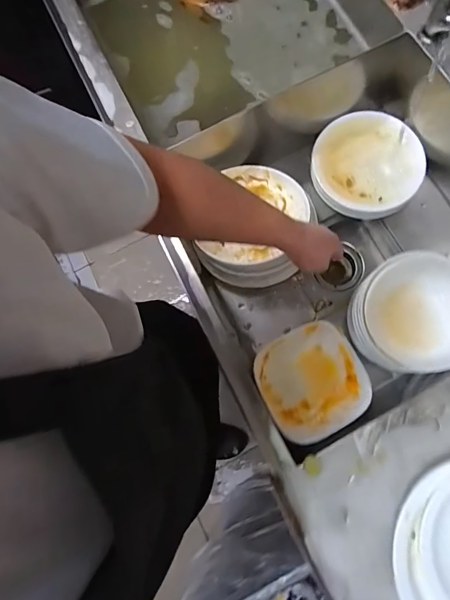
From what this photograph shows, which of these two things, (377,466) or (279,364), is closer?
(377,466)

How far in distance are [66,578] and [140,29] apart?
0.99 m

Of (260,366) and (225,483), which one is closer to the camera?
(260,366)

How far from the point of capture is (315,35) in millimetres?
759

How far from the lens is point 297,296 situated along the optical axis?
0.78m

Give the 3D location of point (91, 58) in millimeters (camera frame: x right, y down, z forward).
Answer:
(-239, -452, 702)

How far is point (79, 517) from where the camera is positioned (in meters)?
0.19

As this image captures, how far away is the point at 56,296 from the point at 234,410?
4.126 ft

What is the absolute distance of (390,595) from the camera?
0.45 m

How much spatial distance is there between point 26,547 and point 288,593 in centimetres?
90.8

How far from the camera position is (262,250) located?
2.235 feet

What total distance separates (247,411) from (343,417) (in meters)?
0.14

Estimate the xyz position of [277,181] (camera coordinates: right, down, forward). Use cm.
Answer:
(11.2, -24.3, 72.6)

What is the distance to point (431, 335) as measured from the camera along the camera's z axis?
54.9 cm

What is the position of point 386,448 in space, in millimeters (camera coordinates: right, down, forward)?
(232, 208, 504)

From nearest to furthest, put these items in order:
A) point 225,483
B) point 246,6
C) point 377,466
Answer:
point 377,466, point 246,6, point 225,483

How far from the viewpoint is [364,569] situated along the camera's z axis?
0.47 meters

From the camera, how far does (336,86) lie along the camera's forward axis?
2.198 ft

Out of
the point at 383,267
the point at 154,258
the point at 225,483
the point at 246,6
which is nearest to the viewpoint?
the point at 383,267

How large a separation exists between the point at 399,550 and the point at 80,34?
0.99 m

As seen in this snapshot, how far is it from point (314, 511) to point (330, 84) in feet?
2.36

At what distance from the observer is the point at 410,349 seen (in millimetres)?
576

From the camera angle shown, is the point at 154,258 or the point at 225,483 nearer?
the point at 225,483
